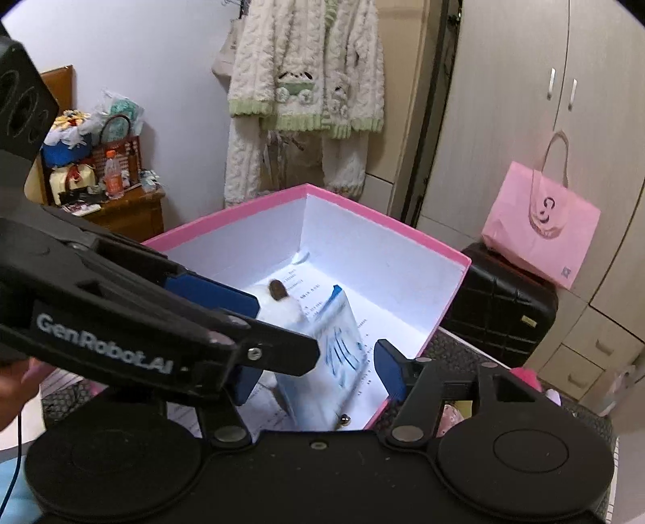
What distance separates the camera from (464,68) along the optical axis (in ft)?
2.24

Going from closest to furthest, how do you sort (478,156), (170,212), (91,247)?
(91,247) → (478,156) → (170,212)

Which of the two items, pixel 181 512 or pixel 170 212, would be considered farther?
pixel 170 212

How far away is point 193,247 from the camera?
0.25 meters

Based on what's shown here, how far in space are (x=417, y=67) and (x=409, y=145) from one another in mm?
324

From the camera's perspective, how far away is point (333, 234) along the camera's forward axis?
350 millimetres

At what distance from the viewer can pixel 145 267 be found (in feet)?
0.46

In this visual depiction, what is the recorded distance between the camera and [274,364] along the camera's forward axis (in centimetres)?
10.6

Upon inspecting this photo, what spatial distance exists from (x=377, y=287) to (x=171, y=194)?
1333 mm

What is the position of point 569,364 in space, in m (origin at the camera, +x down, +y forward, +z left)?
(0.326, 0.809, -0.962)

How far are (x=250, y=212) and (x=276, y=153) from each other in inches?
49.74

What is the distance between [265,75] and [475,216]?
2.569ft

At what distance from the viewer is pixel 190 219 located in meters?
1.47

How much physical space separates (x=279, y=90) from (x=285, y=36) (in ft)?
0.59

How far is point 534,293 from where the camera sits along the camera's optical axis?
67.1 centimetres

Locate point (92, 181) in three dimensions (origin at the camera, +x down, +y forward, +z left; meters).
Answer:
(-0.364, 0.841, 0.839)

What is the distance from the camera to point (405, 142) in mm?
1041

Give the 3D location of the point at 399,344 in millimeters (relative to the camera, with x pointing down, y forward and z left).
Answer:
(69, 306, -86)

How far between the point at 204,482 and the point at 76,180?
1.19 m

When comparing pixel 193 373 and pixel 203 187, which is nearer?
pixel 193 373

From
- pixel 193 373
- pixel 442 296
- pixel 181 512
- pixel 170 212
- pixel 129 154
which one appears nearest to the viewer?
pixel 181 512

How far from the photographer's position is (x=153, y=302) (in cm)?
7.2

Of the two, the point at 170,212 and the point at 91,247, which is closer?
the point at 91,247
